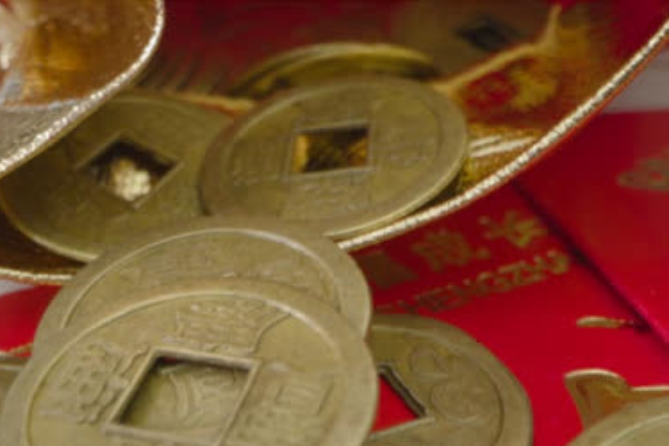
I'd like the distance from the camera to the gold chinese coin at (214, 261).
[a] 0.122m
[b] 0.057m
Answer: a
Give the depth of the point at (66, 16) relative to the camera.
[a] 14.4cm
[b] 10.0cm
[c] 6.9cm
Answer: a
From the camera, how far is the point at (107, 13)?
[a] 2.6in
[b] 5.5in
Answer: b
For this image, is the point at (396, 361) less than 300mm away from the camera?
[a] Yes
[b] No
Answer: a
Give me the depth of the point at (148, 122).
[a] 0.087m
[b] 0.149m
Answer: b
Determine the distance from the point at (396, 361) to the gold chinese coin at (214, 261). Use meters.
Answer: 0.015m.
